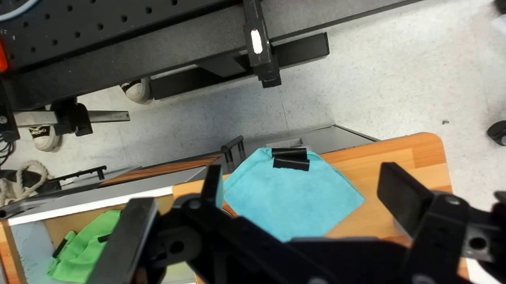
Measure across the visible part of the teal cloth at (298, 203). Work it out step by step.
Real span ~ 15.9 cm
Endpoints: (250, 155), (327, 232)
Apparent span = sqrt((327 - 250)**2 + (232 - 155)**2) = 109 px
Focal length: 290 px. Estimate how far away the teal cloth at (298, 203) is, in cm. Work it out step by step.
Distance = focal length * real span / apparent span = 290 * 15.9 / 109 = 42.3 cm
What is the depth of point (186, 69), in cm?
104.3
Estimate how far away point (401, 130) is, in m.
1.013
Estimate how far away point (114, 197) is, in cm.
54.8
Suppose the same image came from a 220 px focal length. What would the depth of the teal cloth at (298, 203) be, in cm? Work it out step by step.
Distance = focal length * real span / apparent span = 220 * 15.9 / 109 = 32.1 cm
